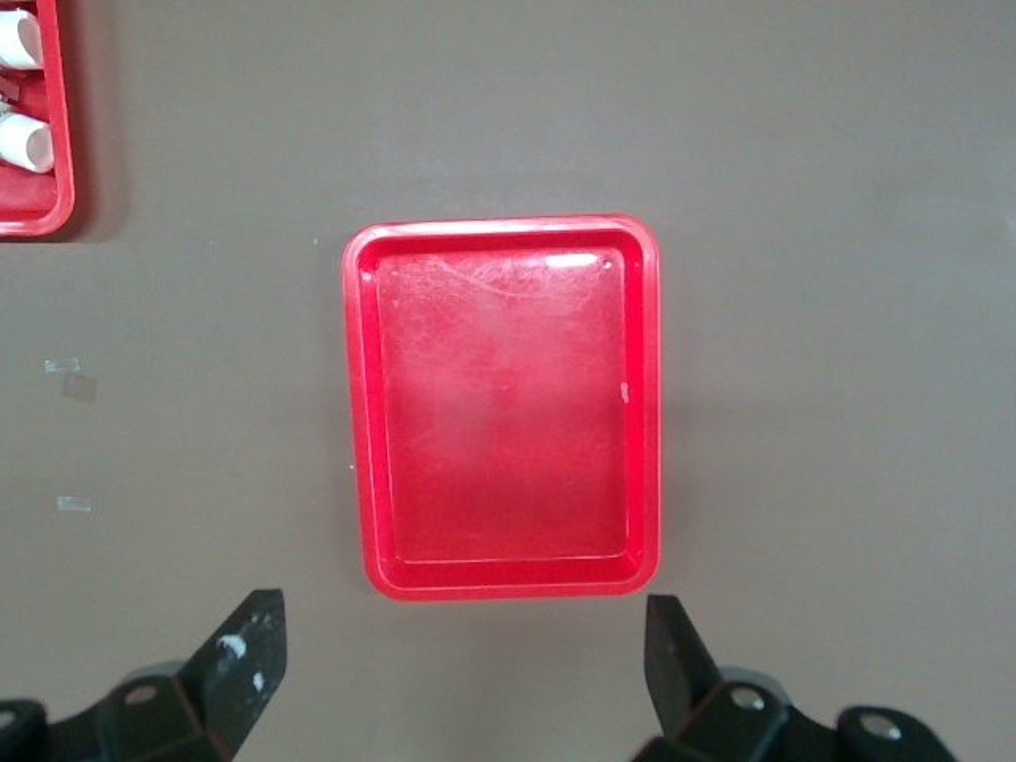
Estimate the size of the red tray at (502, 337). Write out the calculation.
True size ≈ 33.4 cm
Edges: (498, 221), (513, 595)
Size in pixels = √((513 - 498)² + (595 - 221)²) = 374 px
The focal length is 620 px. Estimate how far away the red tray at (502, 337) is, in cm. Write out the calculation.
Depth = focal length × true size / size in pixels = 620 × 33.4 / 374 = 55.4 cm
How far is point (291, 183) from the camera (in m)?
0.534
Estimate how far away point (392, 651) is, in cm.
59.5
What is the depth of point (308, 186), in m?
0.534
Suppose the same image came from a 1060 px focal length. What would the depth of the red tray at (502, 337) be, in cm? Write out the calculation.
Depth = focal length × true size / size in pixels = 1060 × 33.4 / 374 = 94.7 cm
